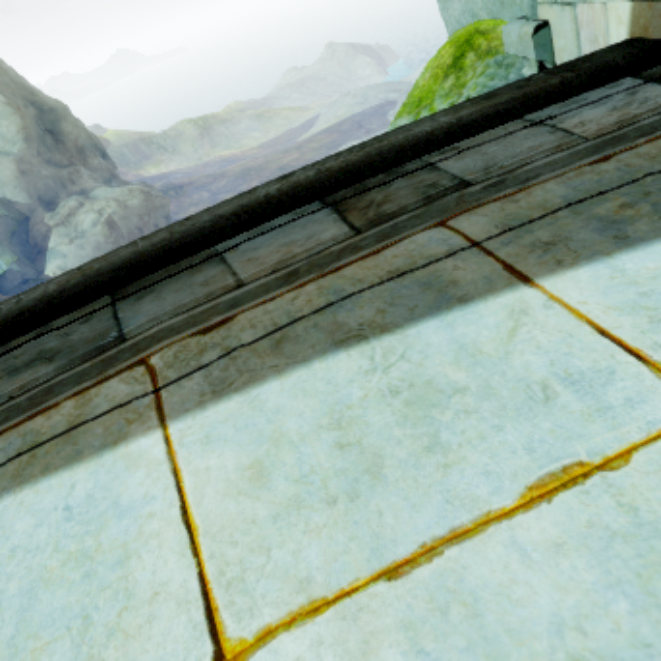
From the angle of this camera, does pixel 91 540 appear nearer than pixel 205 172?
Yes

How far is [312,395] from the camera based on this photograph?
1.37 metres

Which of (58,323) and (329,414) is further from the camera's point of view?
(58,323)

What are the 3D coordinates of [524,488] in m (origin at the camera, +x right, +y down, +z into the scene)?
(0.30, 0.24, 0.99)

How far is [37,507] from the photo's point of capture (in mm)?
1345

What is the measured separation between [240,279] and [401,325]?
76cm

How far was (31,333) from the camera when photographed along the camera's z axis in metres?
2.29

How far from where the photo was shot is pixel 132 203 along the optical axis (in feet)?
115

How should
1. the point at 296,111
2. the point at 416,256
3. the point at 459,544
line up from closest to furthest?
1. the point at 459,544
2. the point at 416,256
3. the point at 296,111

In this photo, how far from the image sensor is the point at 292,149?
54.5 m

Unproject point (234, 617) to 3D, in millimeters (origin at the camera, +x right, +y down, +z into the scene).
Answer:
(-148, 434, 950)

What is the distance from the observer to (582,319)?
1.29 meters

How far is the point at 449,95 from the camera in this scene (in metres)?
4.57

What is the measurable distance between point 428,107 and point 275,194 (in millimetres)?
2661

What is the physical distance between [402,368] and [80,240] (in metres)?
34.6

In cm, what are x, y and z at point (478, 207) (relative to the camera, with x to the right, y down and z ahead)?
(45, -39, 193)

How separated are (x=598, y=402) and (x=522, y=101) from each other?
181cm

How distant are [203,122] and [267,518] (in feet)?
246

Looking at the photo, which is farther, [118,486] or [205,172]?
[205,172]

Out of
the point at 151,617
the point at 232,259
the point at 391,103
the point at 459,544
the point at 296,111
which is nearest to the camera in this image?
the point at 459,544

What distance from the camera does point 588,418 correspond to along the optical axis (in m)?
1.07

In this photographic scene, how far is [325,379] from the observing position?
1407 mm

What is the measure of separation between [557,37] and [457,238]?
2259 millimetres
